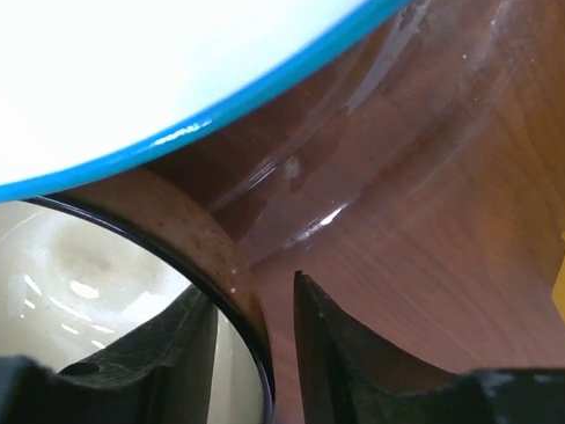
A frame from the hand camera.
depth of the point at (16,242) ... 6.5 in
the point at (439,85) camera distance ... 5.7 in
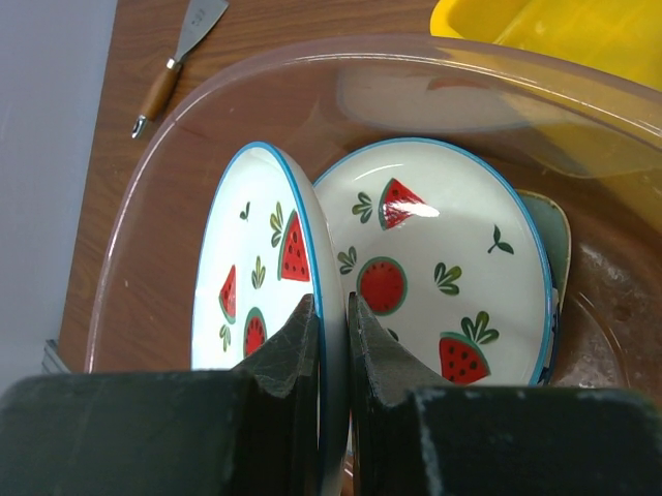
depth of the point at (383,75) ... 7.1 in
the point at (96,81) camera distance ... 28.2 in
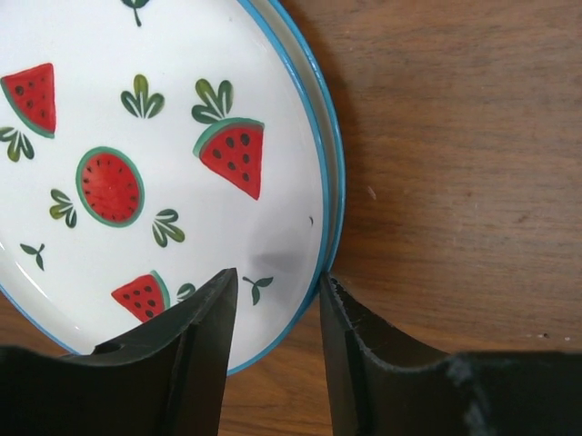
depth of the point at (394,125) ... 5.7 in
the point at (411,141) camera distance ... 5.7 in
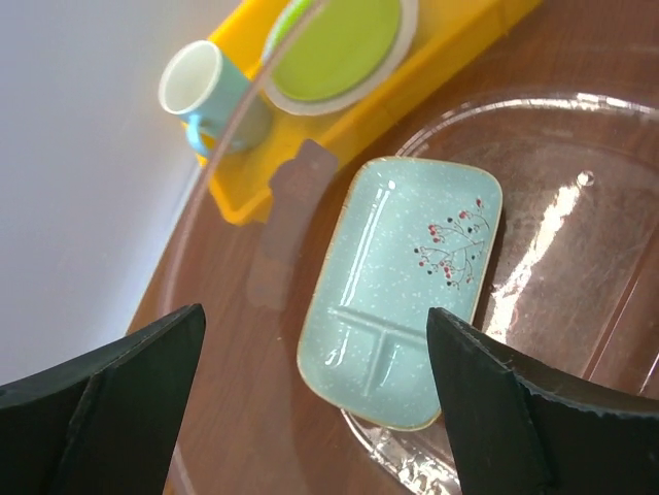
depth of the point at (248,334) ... 16.6 in
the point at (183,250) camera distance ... 10.6 in
